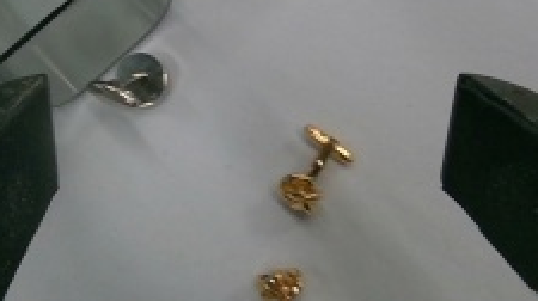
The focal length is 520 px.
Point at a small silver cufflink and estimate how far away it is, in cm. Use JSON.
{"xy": [135, 87], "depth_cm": 17.6}
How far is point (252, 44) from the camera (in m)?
0.18
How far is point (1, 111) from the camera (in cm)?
8.0
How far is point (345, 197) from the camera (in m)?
0.16
